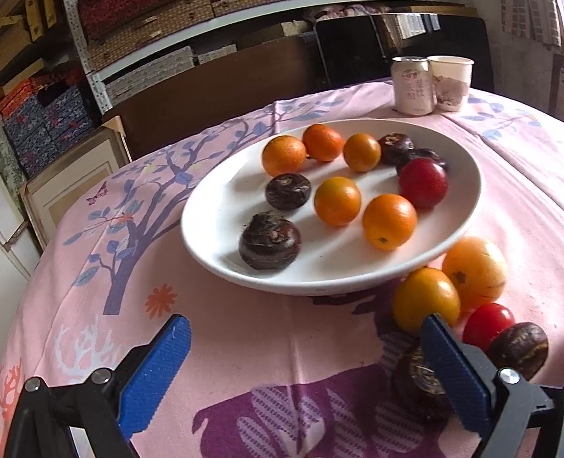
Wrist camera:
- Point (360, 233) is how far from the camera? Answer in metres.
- about 0.198 metres
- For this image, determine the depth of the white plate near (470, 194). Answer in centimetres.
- about 16.7 centimetres
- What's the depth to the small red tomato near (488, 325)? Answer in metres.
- about 0.102 metres
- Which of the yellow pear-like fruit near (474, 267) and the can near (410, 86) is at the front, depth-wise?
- the yellow pear-like fruit
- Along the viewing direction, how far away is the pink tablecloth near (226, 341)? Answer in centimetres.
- about 16.8 centimetres
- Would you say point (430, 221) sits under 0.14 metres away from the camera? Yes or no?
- no
